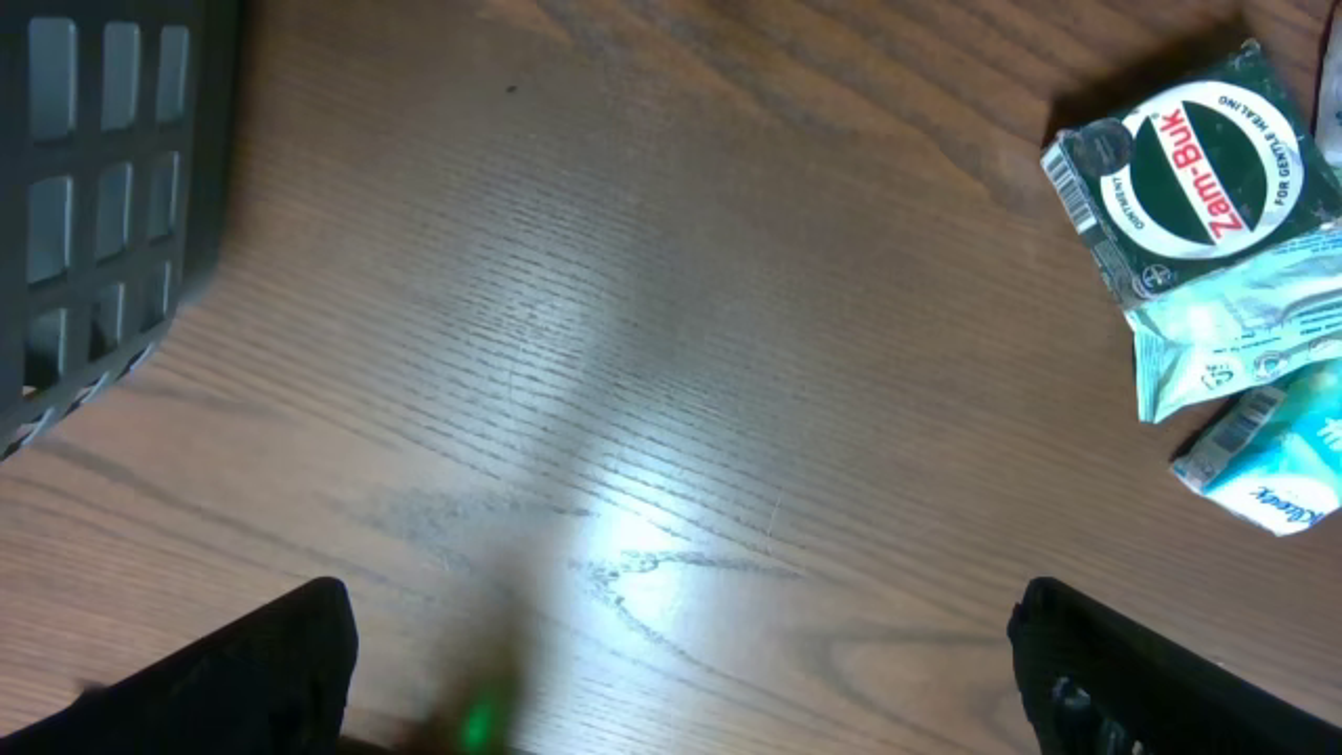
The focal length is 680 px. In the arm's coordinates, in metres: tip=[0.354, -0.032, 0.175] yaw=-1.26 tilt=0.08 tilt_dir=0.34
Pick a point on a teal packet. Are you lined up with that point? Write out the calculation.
Teal packet: pixel (1261, 464)
Where the gripper would land: (675, 294)
Offset right in the picture ≈ 0.226 m
Offset up in the picture ≈ -0.056 m
Picture right, in the arm's axes = (cos(yaw), sin(yaw)) = (cos(-1.26), sin(-1.26)) = (0.306, -0.952)
Picture up, in the arm's axes = (-sin(yaw), cos(yaw)) = (0.952, 0.306)
Move = offset right × picture right + offset up × picture up = 0.226 × (0.306, -0.952) + (-0.056) × (0.952, 0.306) = (0.016, -0.232) m
Goal = tip + move = (0.354, -0.032) + (0.016, -0.232) = (0.370, -0.264) m
Distance to move = √(0.016² + (-0.232)²) = 0.233 m
Lined up (within 0.02 m)? 0.233 ≥ 0.02, so no
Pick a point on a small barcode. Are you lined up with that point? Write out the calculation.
Small barcode: pixel (1070, 187)
Where the gripper would land: (675, 294)
Offset right in the picture ≈ 0.134 m
Offset up in the picture ≈ 0.044 m
Picture right, in the arm's axes = (cos(yaw), sin(yaw)) = (cos(-1.26), sin(-1.26)) = (0.306, -0.952)
Picture up, in the arm's axes = (-sin(yaw), cos(yaw)) = (0.952, 0.306)
Move = offset right × picture right + offset up × picture up = 0.134 × (0.306, -0.952) + 0.044 × (0.952, 0.306) = (0.083, -0.114) m
Goal = tip + move = (0.354, -0.032) + (0.083, -0.114) = (0.437, -0.146) m
Distance to move = √(0.083² + (-0.114)²) = 0.141 m
Lined up (within 0.02 m)? 0.141 ≥ 0.02, so no
